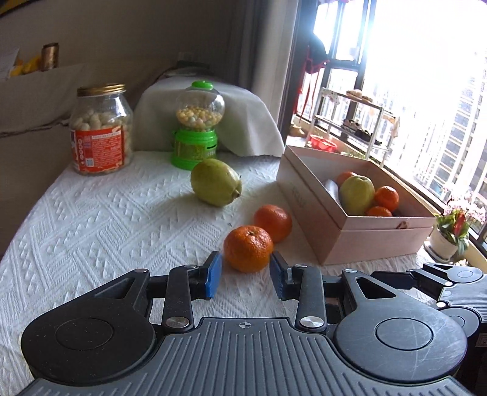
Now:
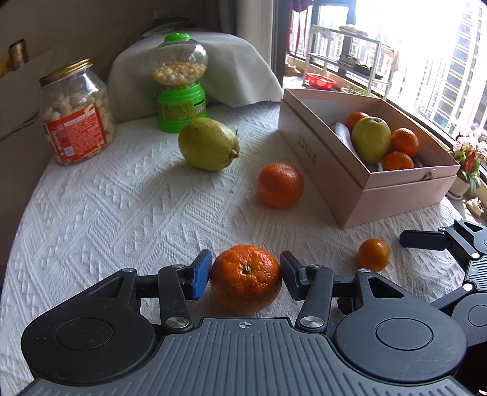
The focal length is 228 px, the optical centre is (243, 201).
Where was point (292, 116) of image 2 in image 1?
[290, 170]
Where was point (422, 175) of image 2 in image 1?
[397, 223]
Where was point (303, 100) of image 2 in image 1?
[300, 157]
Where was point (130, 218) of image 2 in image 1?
[139, 230]
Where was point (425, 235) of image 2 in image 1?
[393, 275]
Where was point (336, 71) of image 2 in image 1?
[339, 135]
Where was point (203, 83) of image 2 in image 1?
[217, 130]
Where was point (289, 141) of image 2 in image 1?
[284, 191]
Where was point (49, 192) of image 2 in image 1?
[64, 192]
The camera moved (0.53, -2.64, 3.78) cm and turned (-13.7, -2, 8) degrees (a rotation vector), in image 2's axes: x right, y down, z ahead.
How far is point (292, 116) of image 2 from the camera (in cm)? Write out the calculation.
In image 1: (290, 170)
Lens distortion: too large to triangulate
Estimated depth ≈ 27.6 cm
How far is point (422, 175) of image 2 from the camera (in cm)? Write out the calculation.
In image 1: (397, 223)
Lens distortion: too large to triangulate
Estimated depth ≈ 18.5 cm
